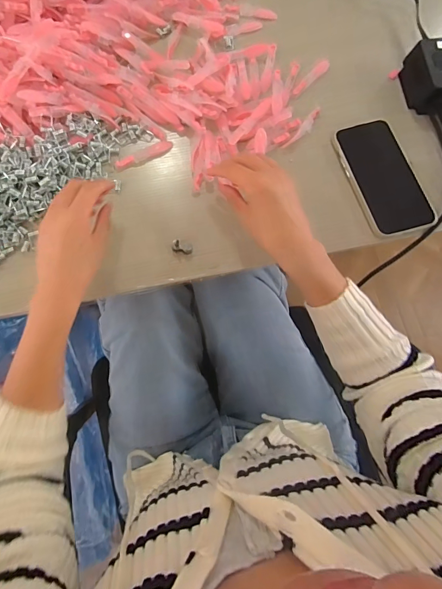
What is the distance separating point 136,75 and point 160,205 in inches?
7.70

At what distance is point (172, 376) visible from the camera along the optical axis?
471mm

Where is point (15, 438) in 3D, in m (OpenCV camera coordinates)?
(-0.185, 0.124, 0.305)

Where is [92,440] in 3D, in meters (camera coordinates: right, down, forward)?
(-0.259, 0.274, 0.695)

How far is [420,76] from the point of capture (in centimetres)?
41.2

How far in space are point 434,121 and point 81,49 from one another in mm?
465

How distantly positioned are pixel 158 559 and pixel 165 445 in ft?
0.82

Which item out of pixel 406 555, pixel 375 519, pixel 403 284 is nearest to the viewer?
pixel 406 555

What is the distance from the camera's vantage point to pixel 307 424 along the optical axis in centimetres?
52.3

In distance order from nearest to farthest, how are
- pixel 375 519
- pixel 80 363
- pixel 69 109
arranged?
pixel 375 519, pixel 69 109, pixel 80 363

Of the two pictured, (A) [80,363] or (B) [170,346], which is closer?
(B) [170,346]

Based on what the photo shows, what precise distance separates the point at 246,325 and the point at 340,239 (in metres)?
0.15

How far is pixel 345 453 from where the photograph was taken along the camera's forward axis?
560 mm

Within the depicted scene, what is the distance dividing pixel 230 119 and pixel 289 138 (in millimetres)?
80

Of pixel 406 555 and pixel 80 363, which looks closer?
pixel 406 555

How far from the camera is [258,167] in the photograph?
1.080 feet

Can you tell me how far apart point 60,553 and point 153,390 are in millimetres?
212

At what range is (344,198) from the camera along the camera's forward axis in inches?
16.58

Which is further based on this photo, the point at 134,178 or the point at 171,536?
the point at 134,178

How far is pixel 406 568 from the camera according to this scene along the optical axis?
0.757 ft

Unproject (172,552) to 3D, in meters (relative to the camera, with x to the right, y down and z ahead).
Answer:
(-0.037, 0.170, 0.264)

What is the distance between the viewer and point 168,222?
15.78 inches

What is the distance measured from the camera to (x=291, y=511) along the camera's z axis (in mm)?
260
